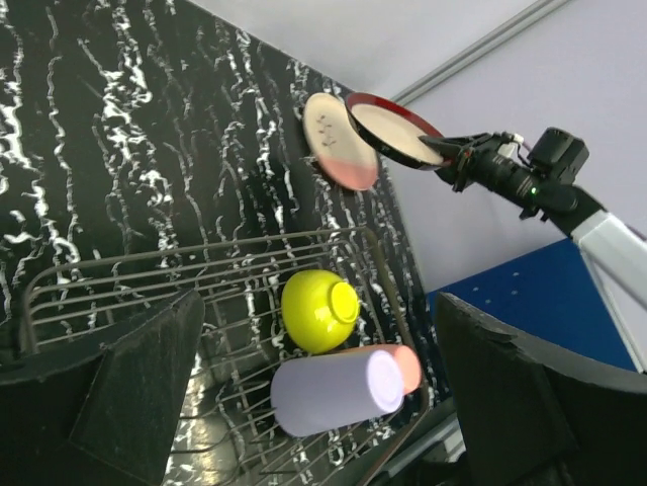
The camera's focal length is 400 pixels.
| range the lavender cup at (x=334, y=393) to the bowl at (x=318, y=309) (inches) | 4.4 |
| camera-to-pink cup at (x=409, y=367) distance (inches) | 18.4 |
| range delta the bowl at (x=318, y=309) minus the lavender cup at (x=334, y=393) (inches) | 3.3 |
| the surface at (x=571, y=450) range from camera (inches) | 2.7 |
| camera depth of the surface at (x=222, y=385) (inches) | 16.8 |
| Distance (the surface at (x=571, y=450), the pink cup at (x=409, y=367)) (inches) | 16.4 |
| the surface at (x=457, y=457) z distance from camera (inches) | 27.8 |
